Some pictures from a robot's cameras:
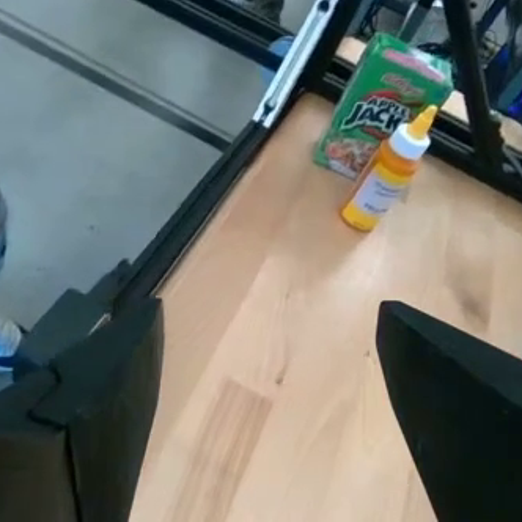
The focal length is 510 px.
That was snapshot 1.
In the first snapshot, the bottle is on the right.
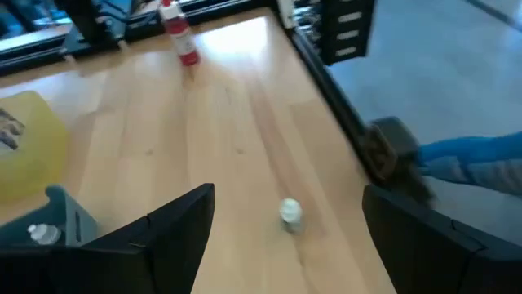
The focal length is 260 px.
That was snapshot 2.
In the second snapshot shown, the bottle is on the left.
